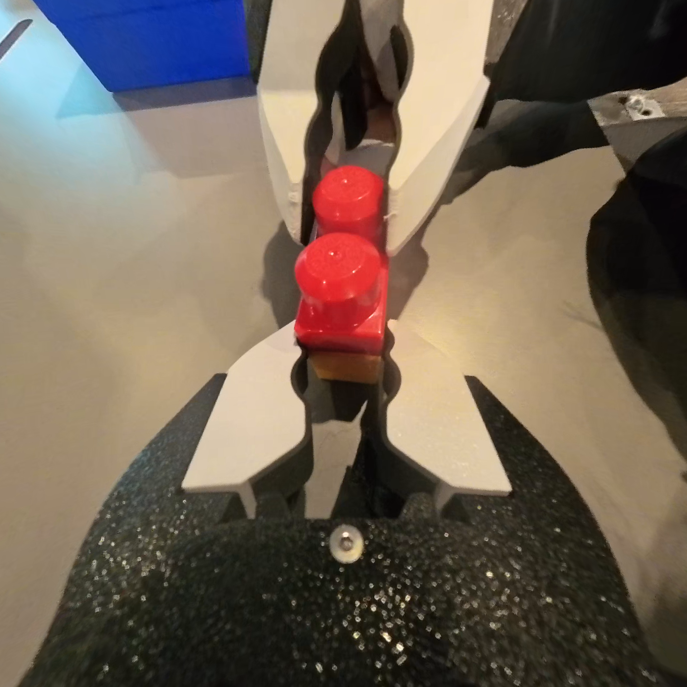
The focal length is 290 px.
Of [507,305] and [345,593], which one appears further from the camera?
[507,305]

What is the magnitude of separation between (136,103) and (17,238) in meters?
0.168

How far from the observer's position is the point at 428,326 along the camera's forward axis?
164 mm

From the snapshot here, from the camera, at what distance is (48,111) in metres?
0.278

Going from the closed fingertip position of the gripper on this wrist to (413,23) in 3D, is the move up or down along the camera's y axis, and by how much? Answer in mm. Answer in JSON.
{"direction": "up", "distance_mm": 89}

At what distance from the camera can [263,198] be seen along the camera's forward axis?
0.213 m

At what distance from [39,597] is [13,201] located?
0.280m

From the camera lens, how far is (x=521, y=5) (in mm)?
82

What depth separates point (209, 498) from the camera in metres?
0.060

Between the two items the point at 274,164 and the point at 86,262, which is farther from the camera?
the point at 86,262

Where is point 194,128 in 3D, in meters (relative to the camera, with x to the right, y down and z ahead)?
(-0.130, -0.187, 0.252)

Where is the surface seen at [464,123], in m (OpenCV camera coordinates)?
(0.037, -0.068, 0.089)

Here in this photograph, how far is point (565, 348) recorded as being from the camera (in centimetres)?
15.4

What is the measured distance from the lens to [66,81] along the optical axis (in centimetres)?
29.8

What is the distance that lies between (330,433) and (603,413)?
0.133m

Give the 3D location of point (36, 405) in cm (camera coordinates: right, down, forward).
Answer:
(-17.1, 3.5, 16.1)

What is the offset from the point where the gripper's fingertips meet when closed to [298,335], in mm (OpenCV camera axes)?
(-17, 6, -42)

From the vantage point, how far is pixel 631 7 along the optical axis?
156mm

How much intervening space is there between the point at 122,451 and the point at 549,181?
12.28 inches

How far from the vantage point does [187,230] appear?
20.6 centimetres

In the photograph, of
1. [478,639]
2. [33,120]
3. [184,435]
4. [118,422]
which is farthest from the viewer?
[33,120]

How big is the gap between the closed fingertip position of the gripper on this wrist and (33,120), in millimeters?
380

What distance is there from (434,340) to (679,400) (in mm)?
118

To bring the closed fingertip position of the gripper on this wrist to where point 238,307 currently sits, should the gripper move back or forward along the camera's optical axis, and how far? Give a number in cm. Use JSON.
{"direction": "forward", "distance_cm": 3.4}

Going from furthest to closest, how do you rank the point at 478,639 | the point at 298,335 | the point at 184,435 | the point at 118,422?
the point at 118,422, the point at 298,335, the point at 184,435, the point at 478,639

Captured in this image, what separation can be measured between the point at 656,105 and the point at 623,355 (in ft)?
0.737

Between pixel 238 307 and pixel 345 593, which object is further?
pixel 238 307
